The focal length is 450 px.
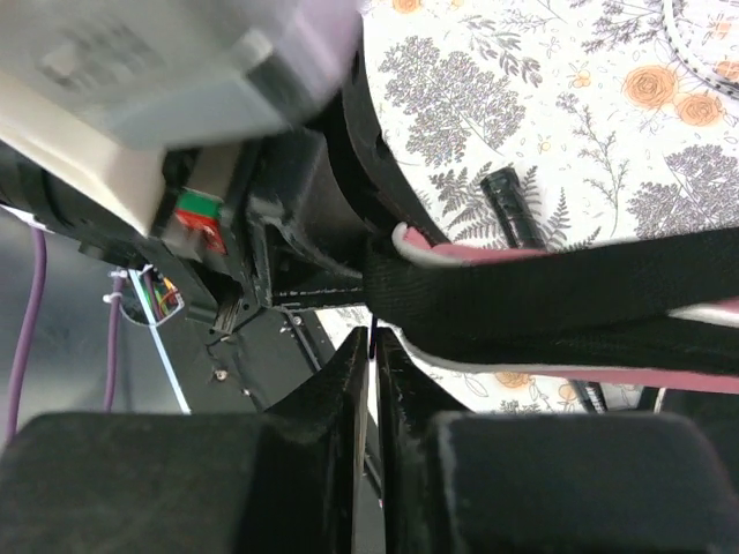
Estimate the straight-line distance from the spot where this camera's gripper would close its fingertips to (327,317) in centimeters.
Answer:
25.1

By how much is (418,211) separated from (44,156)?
110 mm

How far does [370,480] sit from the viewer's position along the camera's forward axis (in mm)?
358

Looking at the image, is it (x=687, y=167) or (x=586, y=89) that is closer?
(x=687, y=167)

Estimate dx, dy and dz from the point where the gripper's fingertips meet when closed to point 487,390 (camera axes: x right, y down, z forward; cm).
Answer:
(9.0, 6.5, 20.0)

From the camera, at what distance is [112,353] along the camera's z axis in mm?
449

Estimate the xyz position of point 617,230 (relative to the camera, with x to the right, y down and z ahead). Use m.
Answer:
(0.187, -0.040, 0.346)

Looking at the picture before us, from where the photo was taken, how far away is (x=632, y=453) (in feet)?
0.10

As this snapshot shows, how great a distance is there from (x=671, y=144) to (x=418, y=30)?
24.8 cm

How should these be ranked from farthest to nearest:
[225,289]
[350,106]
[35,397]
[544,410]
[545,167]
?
[35,397] > [545,167] > [544,410] > [225,289] > [350,106]

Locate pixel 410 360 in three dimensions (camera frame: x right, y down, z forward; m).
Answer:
(0.009, 0.020, 0.114)

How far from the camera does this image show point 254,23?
0.04 m

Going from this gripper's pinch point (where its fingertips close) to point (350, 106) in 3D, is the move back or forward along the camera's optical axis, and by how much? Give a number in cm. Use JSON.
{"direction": "back", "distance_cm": 3.6}

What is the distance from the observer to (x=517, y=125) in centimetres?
38.7

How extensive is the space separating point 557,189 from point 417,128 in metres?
0.14

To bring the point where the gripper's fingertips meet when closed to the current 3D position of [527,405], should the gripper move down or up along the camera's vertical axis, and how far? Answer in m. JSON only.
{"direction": "down", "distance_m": 0.074}

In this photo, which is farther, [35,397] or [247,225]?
[35,397]

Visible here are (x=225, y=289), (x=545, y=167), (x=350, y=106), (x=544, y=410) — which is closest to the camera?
(x=350, y=106)

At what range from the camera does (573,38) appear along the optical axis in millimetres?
389

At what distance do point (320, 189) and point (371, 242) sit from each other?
0.04 meters

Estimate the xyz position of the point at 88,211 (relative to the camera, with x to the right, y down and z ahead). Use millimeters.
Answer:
(-75, -19, 118)

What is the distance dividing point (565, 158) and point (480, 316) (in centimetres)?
31.0

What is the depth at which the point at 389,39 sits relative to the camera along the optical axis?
1.448 ft

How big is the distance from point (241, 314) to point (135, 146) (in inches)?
14.12

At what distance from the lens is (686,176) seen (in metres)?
0.34

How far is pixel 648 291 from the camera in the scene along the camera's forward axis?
92 millimetres

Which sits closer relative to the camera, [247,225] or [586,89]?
[247,225]
